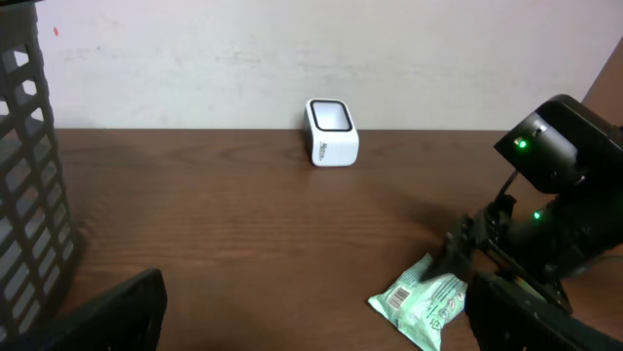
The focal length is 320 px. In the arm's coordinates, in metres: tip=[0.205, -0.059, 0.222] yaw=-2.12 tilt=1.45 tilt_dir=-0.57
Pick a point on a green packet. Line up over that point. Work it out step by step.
Green packet: pixel (421, 305)
Going straight down, the gripper lands: below the picture
Error right in the picture ≈ 0.154 m
Error up in the picture ≈ 0.154 m
Picture right, in the arm's axes = (cos(yaw), sin(yaw)) = (cos(-2.12), sin(-2.12)) = (-0.522, -0.853)
Picture up, in the arm's axes = (-sin(yaw), cos(yaw)) = (0.853, -0.522)
Move = error right × picture right + error up × picture up = 0.154 × (-0.522, -0.853) + 0.154 × (0.853, -0.522) = (0.051, -0.212) m
New position = tip + move = (0.205, -0.059) + (0.051, -0.212) = (0.256, -0.271) m
Distance to move = √(0.051² + (-0.212)²) = 0.218 m
Lined up before the move (within 0.02 m)? 0.218 ≥ 0.02, so no
